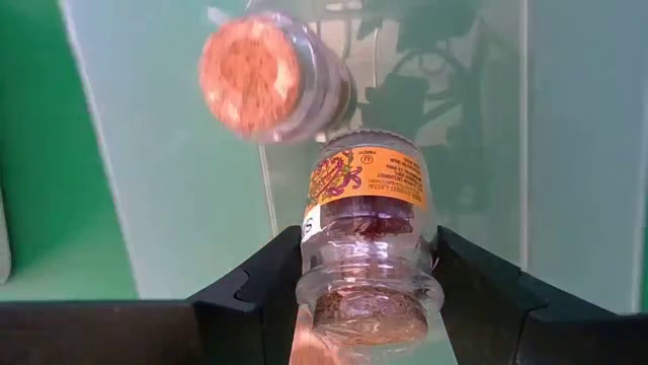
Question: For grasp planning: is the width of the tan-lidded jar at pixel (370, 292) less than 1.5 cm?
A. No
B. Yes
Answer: A.

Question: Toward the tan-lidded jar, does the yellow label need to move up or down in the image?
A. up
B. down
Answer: B.

